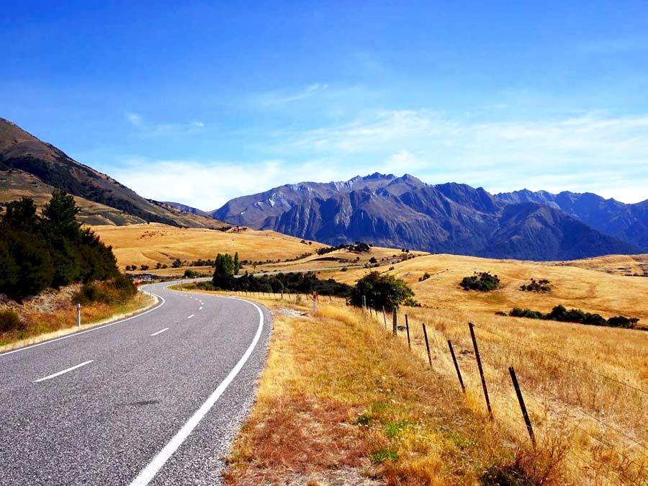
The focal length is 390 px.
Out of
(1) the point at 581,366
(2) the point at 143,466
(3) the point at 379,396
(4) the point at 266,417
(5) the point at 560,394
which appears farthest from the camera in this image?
(1) the point at 581,366

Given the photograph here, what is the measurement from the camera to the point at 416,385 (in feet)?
28.9

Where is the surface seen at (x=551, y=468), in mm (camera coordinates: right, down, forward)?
(2771, 2740, 4758)

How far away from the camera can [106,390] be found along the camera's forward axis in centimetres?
793

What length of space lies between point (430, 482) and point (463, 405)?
3706 mm

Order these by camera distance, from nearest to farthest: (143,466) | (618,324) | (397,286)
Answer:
(143,466) → (397,286) → (618,324)

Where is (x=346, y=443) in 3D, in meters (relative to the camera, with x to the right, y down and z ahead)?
(0.31, 2.79, 5.43)

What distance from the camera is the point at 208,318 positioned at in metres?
21.8

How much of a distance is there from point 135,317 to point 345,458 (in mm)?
22024

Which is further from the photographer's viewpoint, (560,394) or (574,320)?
(574,320)

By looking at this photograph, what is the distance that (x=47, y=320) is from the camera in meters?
21.5

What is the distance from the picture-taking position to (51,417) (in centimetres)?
634

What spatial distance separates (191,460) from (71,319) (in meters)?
22.1

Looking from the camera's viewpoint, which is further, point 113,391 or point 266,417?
point 113,391

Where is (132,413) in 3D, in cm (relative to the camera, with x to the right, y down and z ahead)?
(-322, 286, 657)

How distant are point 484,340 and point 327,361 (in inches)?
473

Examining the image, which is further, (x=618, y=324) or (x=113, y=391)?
(x=618, y=324)

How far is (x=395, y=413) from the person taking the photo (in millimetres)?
6559

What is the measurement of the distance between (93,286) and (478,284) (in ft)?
208

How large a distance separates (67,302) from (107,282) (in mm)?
9120

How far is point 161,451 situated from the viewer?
16.9ft

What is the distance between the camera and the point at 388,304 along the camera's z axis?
109 ft

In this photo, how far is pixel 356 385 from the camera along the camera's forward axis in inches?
331
